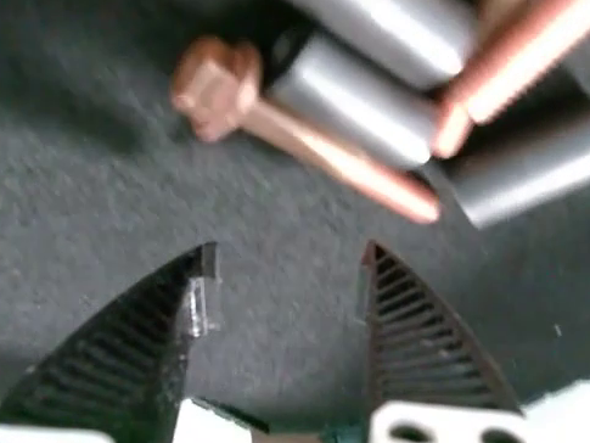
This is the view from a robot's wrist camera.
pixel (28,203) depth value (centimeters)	16
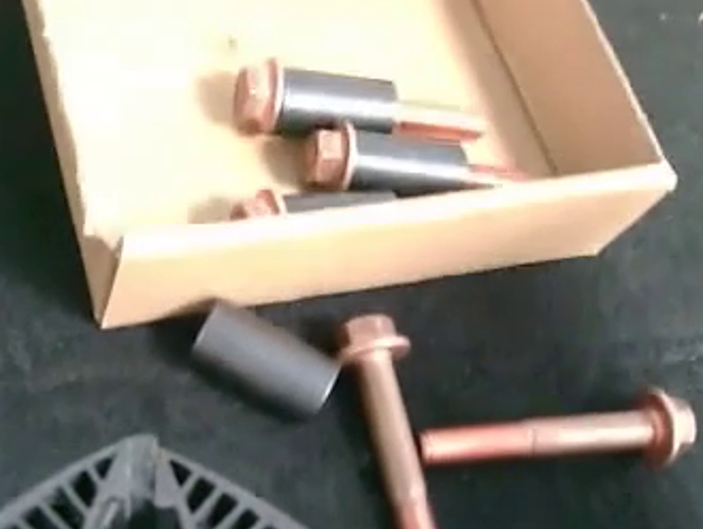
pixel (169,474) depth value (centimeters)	12
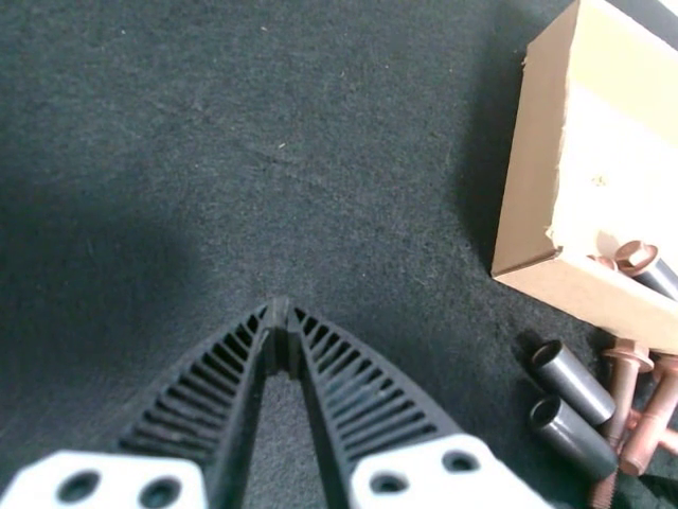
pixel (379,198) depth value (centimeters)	21
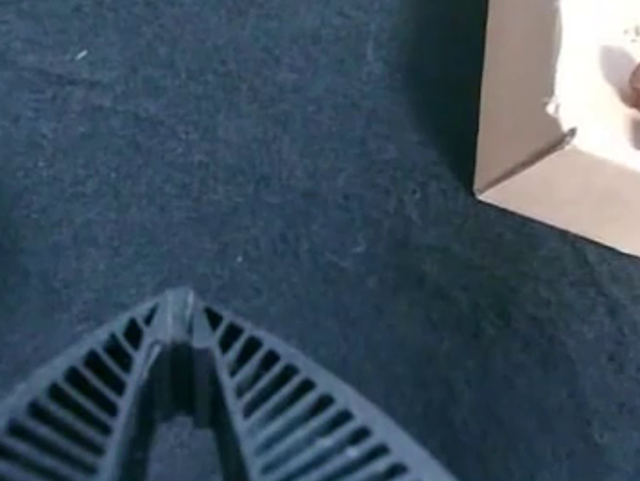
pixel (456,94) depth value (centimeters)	24
